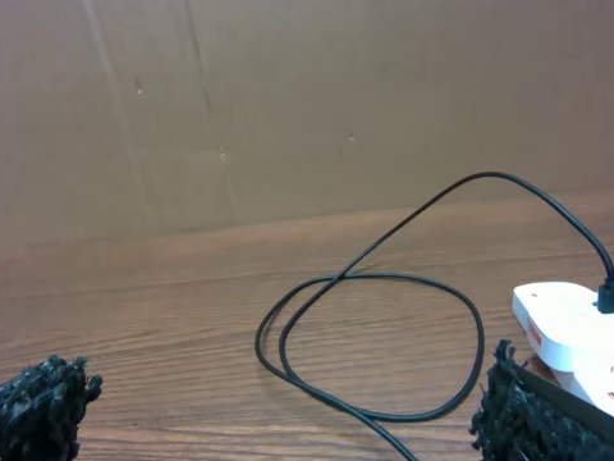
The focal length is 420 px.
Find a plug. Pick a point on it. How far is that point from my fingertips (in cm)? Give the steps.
Where the fingertips would meet: pixel (286, 381), depth ≈ 9.5 cm
Plug: pixel (612, 290), depth ≈ 26.5 cm
Forward = object depth − fingertip depth = 26.5 − 9.5 = 17.0 cm
Right of the fingertips ≈ 20.9 cm
Down from the fingertips ≈ 0.5 cm
Total distance = √(forward² + right² + down²) = √(17.0² + 20.9² + 0.5²) = 26.9 cm
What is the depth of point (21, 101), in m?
0.619
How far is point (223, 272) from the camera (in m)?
0.528
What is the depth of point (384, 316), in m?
0.397
